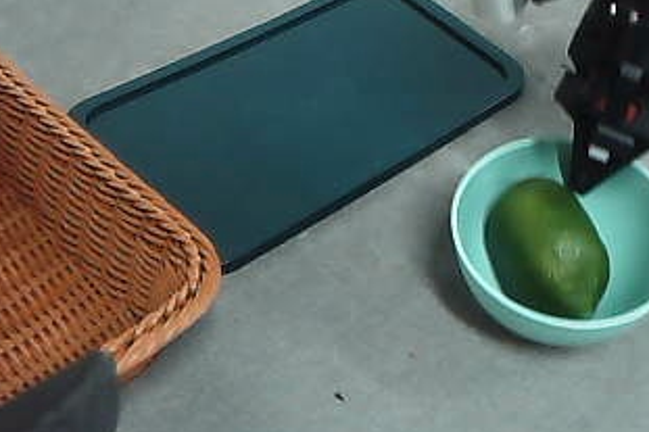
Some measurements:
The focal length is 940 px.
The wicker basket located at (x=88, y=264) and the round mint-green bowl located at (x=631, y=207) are 29.0 cm apart.
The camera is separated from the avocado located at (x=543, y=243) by 48.8 cm.
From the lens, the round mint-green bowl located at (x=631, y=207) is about 51.9 cm away.
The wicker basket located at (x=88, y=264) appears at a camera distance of 49.5 cm.
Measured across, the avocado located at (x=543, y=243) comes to 5.7 cm.
